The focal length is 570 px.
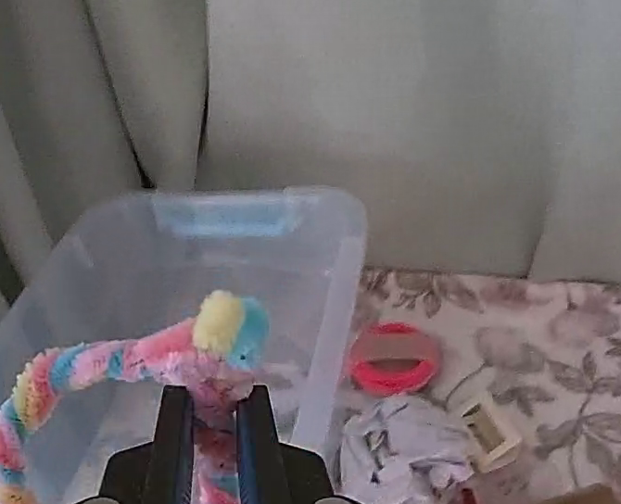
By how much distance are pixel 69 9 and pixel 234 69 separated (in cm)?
13.8

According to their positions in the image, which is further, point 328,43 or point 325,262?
point 325,262

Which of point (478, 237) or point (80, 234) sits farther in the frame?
point (478, 237)

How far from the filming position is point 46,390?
0.393 feet

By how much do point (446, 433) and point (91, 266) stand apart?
27.0 centimetres

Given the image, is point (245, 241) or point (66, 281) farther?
point (245, 241)

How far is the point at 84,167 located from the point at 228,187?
0.408ft

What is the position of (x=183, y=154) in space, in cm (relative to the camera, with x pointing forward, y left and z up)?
(46.0, 10.3, 8.1)

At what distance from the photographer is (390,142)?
0.414 metres

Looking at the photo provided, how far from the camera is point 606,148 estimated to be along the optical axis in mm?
366

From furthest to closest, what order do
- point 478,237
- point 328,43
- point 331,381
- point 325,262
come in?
point 478,237, point 325,262, point 328,43, point 331,381

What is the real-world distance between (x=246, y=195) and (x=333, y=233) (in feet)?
0.213

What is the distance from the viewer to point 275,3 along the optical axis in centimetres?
33.8

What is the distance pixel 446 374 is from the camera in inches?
17.55

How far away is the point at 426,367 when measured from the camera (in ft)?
1.404

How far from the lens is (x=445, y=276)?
513mm

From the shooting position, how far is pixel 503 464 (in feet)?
1.225

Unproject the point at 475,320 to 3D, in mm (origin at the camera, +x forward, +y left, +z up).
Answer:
(485, -146, -59)

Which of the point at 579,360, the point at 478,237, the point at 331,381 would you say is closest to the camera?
the point at 331,381

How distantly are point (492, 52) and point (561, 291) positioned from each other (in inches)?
8.95

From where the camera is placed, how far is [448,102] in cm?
38.6

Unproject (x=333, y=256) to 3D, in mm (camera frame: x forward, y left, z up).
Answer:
(391, -16, -3)

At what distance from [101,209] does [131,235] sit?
30 millimetres
